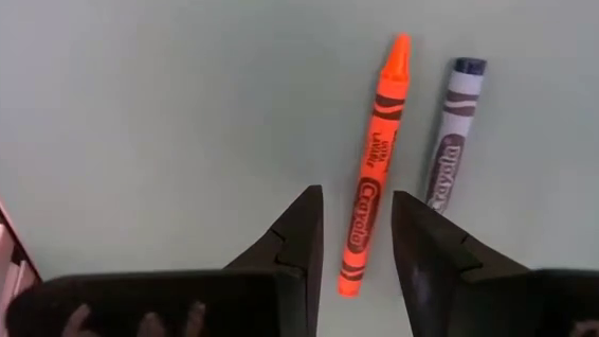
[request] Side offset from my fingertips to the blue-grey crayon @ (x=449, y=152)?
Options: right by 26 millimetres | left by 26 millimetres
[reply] right by 26 millimetres
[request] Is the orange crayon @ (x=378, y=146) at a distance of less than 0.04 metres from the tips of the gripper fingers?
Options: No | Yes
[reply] Yes
